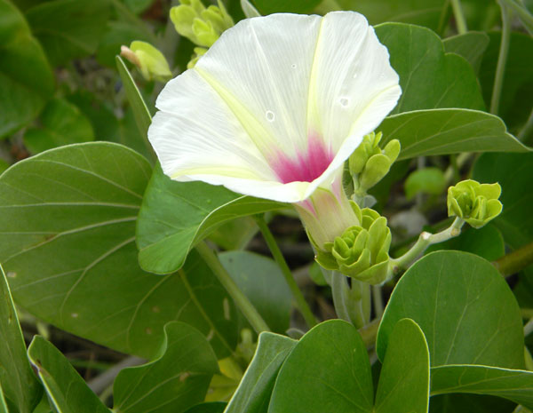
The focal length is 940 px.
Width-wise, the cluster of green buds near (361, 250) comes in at 18 millimetres.
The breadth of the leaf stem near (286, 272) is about 3 millimetres.
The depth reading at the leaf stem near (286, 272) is 333 millimetres.
